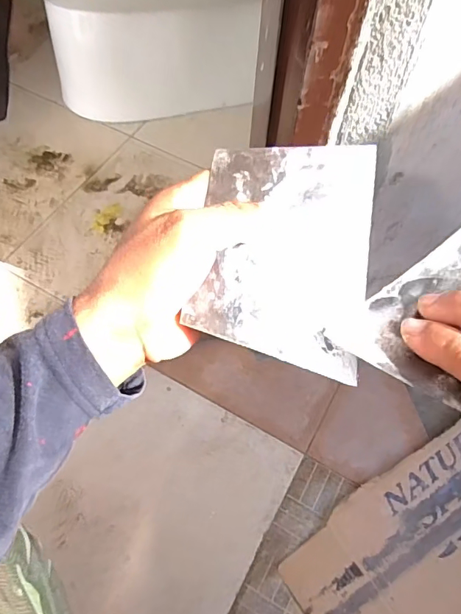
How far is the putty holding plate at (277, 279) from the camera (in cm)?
27.2
